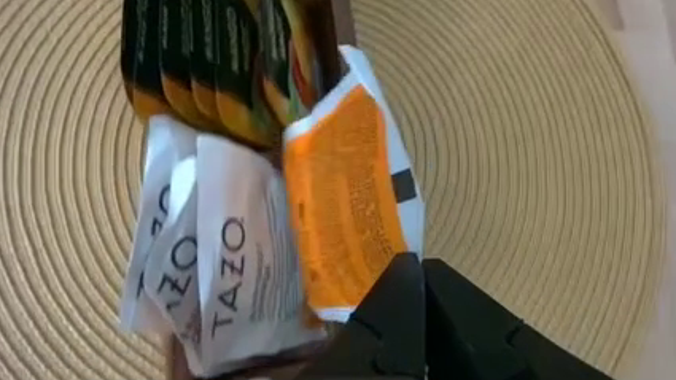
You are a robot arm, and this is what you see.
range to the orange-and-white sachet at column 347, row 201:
5.5 inches
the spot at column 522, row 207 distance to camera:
9.9 inches
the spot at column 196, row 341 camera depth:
5.7 inches
